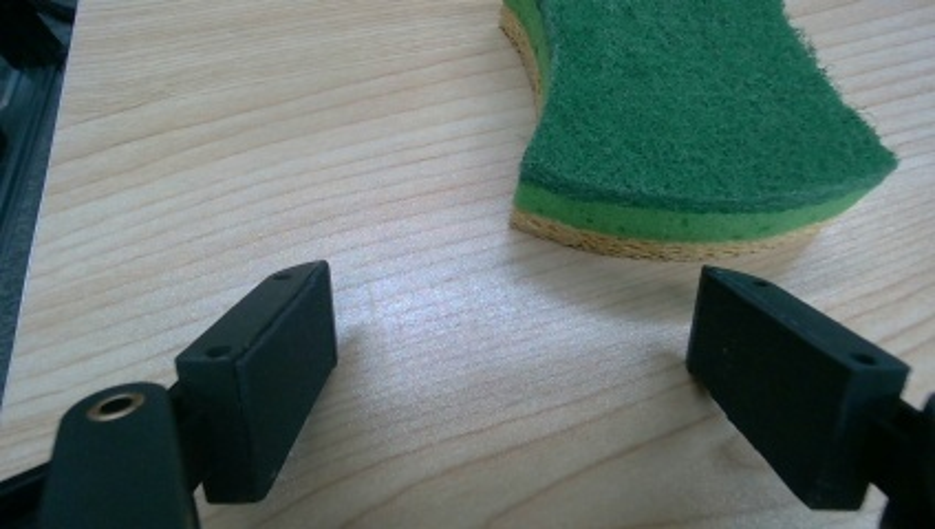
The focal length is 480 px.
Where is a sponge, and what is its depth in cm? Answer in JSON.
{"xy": [682, 122], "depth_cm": 10.1}
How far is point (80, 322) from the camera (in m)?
0.11
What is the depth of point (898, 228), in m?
0.12
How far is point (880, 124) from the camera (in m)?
0.14
